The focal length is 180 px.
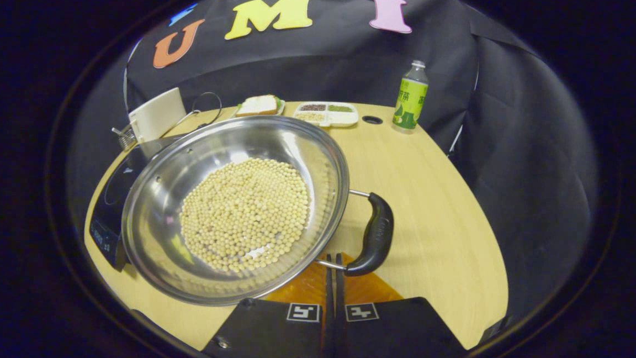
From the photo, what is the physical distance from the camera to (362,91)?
2.098ft

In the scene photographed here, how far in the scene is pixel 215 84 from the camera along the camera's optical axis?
569 mm

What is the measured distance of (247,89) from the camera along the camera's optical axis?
61.5cm

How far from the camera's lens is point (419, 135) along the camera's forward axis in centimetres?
39.2

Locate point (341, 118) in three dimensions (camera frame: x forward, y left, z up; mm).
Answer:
(410, -55, 168)

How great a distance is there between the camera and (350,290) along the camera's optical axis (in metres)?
0.086

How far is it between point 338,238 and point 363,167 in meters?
0.148

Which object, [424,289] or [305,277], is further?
[424,289]

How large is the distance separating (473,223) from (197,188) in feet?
1.409

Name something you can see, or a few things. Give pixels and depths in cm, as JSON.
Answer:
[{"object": "pot", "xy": [233, 208], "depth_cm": 20.5}]

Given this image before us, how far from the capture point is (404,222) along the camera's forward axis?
7.93 inches

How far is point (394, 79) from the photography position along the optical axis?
1.902 ft

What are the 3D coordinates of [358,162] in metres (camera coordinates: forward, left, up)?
(0.297, -0.068, 0.032)

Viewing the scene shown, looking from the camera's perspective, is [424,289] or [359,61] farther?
[359,61]

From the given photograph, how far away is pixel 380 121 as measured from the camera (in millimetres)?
438

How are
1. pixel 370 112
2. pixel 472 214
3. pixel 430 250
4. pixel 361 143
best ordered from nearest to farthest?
pixel 430 250
pixel 472 214
pixel 361 143
pixel 370 112

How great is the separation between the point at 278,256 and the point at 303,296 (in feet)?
0.285

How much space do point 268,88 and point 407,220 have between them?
2.355 ft
